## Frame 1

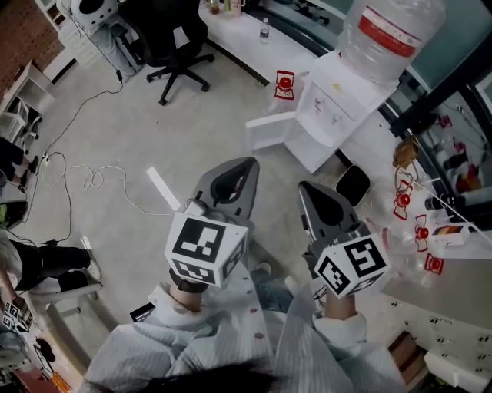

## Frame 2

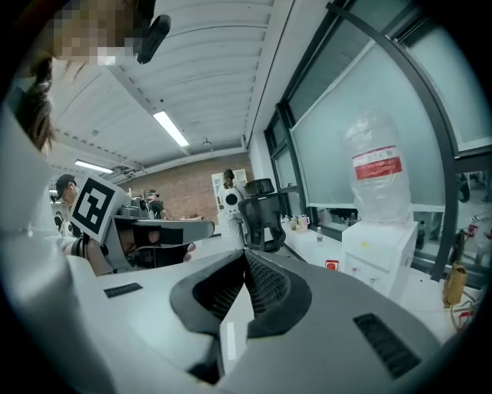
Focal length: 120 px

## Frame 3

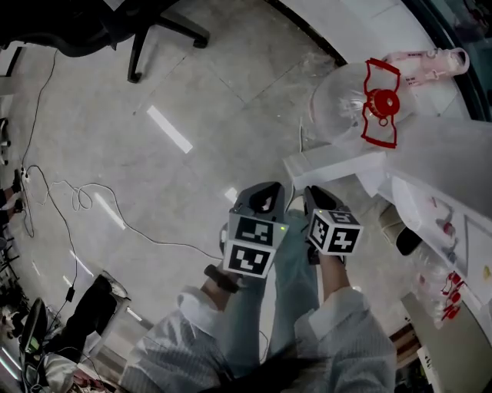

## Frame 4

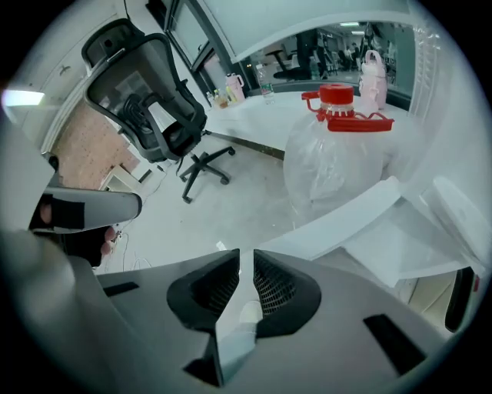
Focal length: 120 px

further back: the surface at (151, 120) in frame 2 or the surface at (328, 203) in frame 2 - the surface at (151, 120) in frame 2
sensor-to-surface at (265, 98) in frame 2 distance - 1.6 m
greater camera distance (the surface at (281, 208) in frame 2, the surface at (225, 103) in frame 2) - the surface at (225, 103) in frame 2
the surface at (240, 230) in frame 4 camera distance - 0.6 m
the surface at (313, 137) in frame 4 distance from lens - 0.2 m
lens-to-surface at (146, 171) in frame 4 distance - 2.3 m
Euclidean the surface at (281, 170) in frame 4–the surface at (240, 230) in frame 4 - 0.5 m
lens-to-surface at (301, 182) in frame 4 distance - 0.2 m
